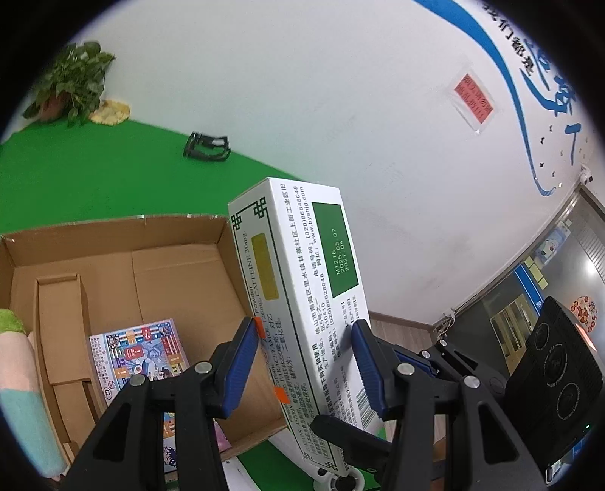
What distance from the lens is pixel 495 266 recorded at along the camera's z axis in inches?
49.29

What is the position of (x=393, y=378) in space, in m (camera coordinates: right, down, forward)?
(0.032, 0.044, 0.071)

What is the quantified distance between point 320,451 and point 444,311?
1.87m

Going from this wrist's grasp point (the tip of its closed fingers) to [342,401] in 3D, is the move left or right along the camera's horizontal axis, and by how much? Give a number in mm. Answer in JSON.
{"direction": "right", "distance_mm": 20}

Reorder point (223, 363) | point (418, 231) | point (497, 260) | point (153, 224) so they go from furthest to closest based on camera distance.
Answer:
point (497, 260), point (418, 231), point (153, 224), point (223, 363)

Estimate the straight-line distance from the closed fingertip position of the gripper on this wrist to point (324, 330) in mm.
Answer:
25

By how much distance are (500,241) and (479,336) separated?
31.01 inches

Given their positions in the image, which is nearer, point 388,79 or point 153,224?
point 153,224

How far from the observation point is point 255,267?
11.1 cm

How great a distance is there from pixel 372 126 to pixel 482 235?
0.92m

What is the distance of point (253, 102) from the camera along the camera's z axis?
628 mm

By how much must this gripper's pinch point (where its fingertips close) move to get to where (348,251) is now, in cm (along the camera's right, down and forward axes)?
(2.5, -3.8, 0.1)

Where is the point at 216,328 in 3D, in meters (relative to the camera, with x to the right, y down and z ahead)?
(-0.133, 0.106, 0.316)

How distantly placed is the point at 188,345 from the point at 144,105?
33.63 inches

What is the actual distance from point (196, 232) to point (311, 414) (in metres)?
0.35

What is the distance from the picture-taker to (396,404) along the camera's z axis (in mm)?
62

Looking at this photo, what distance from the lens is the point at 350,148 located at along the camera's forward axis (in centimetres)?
75.4

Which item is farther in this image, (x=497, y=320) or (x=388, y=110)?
(x=497, y=320)

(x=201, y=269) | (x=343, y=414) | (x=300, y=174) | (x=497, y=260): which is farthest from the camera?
(x=497, y=260)

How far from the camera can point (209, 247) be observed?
39.9 centimetres

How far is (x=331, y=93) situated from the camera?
615 millimetres

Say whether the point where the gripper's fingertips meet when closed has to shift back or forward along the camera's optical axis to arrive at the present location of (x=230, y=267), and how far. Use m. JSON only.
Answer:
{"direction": "forward", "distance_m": 0.256}

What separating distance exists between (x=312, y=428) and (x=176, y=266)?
1.090ft

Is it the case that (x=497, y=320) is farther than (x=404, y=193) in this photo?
Yes

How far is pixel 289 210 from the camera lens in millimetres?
105

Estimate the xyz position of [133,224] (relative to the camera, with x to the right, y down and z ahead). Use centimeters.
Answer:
(-26.0, -5.0, 27.9)

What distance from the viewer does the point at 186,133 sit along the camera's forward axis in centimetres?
67.1
